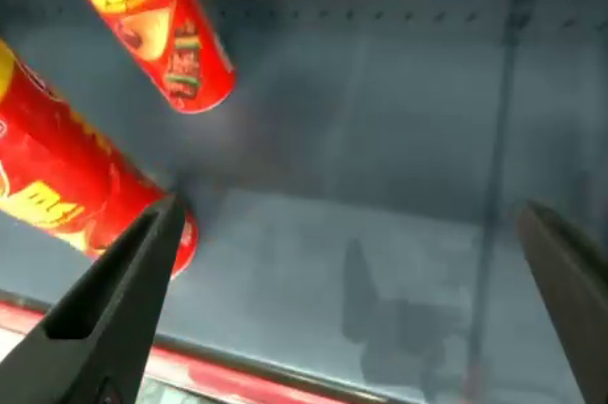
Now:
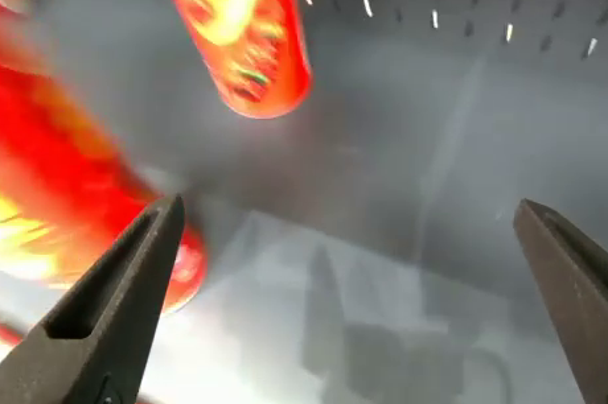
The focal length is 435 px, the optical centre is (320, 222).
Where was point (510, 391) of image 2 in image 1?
[428, 291]
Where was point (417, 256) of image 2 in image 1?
[343, 199]
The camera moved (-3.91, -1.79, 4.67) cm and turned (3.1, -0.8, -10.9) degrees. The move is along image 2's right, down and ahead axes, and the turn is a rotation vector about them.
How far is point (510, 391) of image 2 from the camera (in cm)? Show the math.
Match in image 1: (428, 291)
Lens distortion: small
Corrected for the turn = (428, 291) rotated by (-3.1, 0.8, 10.9) degrees = (418, 336)
Disparity in x = 418 − 510 = -92 px
Pixels from centre = 418 − 320 = 98 px
Depth = (focal length × move right − pixels from centre × move ahead) ÷ disparity = (435 × (-3.91) − 98 × 4.67) ÷ (-92) = (-1700.85 − 457.66) ÷ (-92) = -2158.51 ÷ (-92) = 23.5 cm
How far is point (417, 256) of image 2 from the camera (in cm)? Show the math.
Match in image 1: (343, 199)
Lens distortion: small
Corrected for the turn = (343, 199) rotated by (-3.1, 0.8, 10.9) degrees = (351, 228)
Disparity in x = 351 − 417 = -66 px
Pixels from centre = 351 − 320 = 31 px
Depth = (focal length × move right − pixels from centre × move ahead) ÷ disparity = (435 × (-3.91) − 31 × 4.67) ÷ (-66) = (-1700.85 − 144.77) ÷ (-66) = -1845.62 ÷ (-66) = 28.0 cm
